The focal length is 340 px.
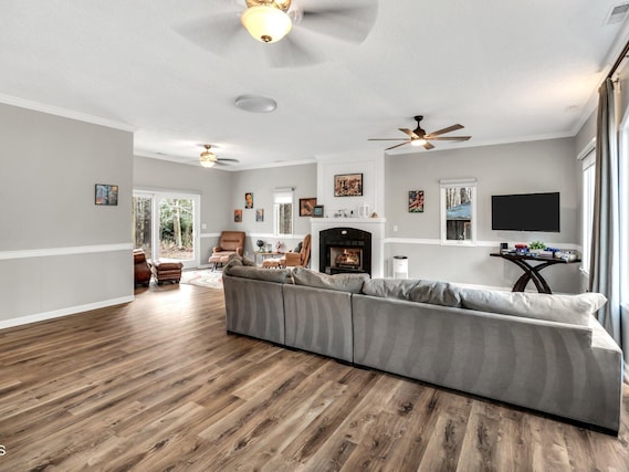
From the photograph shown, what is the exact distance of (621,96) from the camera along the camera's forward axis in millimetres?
2952

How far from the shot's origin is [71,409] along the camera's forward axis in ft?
7.76

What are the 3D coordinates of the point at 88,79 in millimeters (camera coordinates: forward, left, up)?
(3577, 2362, 1646)

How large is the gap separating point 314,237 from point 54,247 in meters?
4.61

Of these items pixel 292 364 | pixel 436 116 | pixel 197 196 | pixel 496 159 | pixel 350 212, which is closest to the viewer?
pixel 292 364

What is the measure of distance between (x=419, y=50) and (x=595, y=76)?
207 centimetres

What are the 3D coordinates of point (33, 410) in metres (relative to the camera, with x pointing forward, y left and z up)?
(2.35, 1.93, -1.20)

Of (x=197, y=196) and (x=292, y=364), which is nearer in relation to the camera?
(x=292, y=364)

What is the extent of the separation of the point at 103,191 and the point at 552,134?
284 inches

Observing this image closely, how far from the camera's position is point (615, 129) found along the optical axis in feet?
9.68

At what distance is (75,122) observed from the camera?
469 centimetres

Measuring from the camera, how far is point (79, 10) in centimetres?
245

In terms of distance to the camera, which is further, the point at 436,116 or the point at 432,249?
the point at 432,249

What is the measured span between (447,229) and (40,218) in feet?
21.5

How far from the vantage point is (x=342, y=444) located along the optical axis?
1963 mm

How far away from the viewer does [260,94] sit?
4.03 m

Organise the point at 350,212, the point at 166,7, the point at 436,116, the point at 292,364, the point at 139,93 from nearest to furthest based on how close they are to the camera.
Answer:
the point at 166,7 < the point at 292,364 < the point at 139,93 < the point at 436,116 < the point at 350,212

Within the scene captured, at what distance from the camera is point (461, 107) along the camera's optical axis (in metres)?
4.40

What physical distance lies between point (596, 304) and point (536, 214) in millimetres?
3916

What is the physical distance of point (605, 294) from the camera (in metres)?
2.98

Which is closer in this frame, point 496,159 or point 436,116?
point 436,116

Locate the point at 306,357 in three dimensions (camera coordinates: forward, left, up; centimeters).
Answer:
(321, 7, -116)

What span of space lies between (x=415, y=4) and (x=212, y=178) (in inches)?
307
